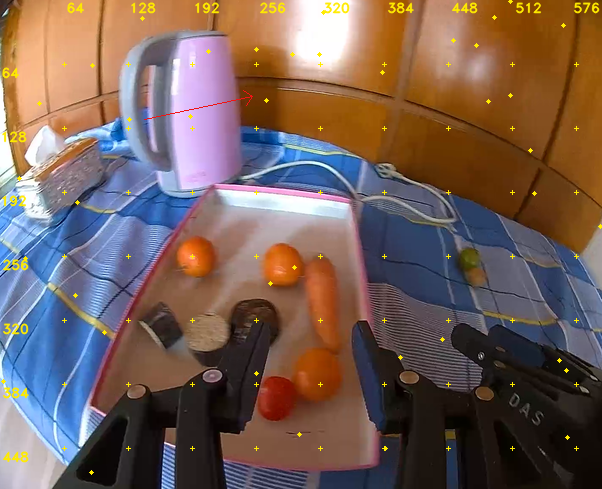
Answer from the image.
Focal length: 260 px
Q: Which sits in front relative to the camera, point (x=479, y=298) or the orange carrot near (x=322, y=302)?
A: orange carrot near (x=322, y=302)
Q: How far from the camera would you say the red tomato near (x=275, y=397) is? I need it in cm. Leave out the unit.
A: 13.9
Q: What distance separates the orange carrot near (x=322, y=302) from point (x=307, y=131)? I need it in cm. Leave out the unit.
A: 38.9
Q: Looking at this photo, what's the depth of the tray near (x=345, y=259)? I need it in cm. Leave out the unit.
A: 27.4
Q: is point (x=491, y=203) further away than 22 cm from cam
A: Yes.
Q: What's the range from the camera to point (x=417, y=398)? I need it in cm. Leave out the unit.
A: 6.0
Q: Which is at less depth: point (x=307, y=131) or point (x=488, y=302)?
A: point (x=488, y=302)
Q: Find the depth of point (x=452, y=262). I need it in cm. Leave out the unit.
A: 30.8
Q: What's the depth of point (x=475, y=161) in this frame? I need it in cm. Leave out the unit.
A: 43.4
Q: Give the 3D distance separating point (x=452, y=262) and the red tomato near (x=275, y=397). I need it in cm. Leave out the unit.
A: 28.7
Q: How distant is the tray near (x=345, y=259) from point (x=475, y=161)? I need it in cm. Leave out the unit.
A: 40.6
